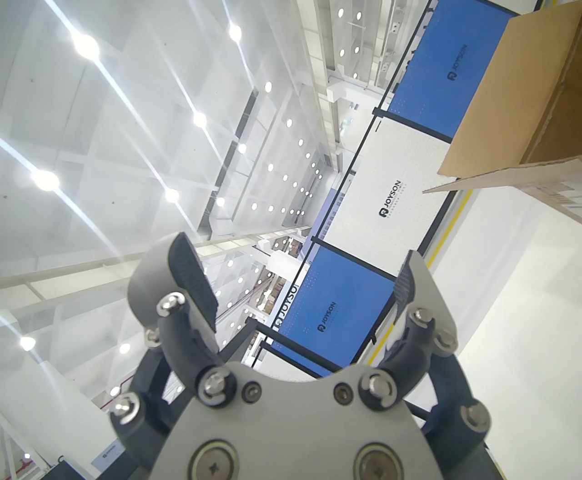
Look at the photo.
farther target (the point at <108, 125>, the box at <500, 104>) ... the point at <108, 125>
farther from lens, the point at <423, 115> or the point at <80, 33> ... the point at <80, 33>
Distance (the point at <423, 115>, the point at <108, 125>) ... 7.54 meters
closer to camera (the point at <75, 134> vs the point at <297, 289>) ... the point at <297, 289>
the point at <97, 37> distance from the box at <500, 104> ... 7.60 meters
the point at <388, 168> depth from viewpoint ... 2.18 meters
